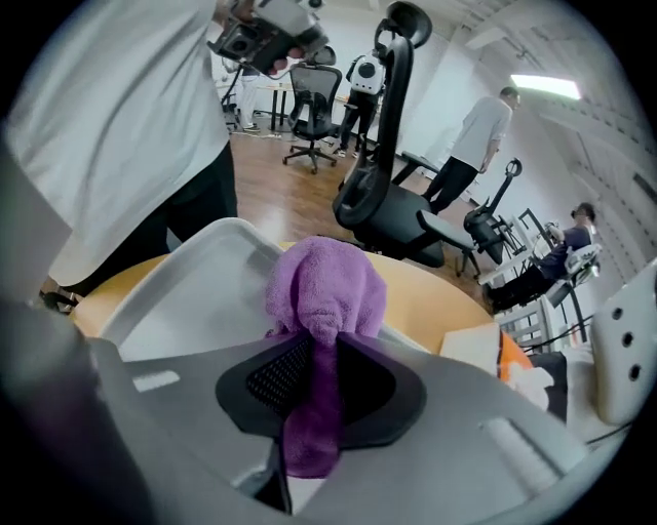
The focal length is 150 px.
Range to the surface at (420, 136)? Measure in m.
Close to 2.229m.

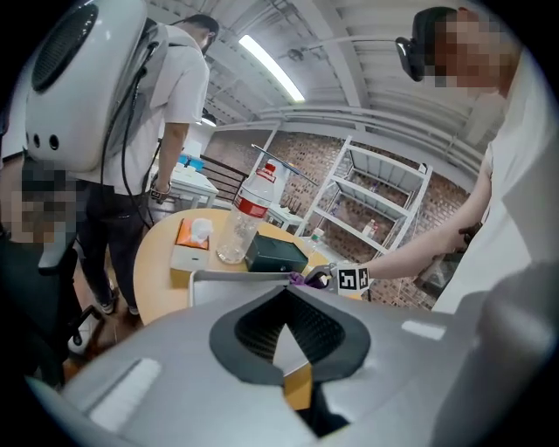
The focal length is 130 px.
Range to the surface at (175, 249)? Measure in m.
Close to 0.252m.

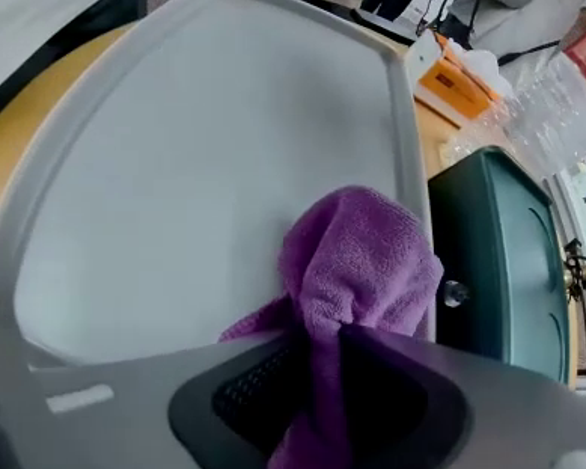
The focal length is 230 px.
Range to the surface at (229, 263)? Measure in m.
Close to 0.129m.

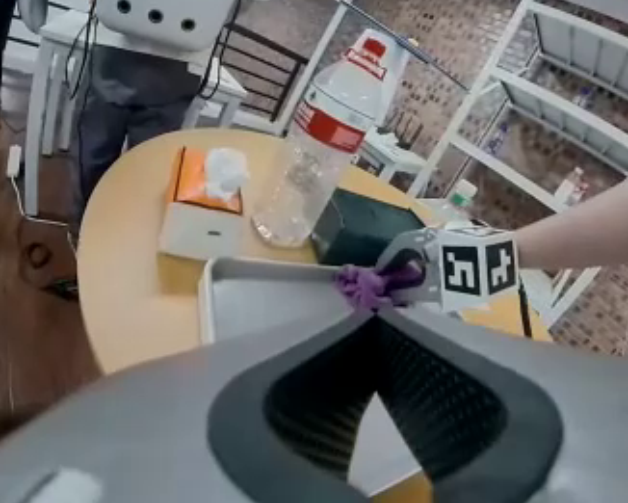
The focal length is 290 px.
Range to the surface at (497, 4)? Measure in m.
Close to 1.393m.

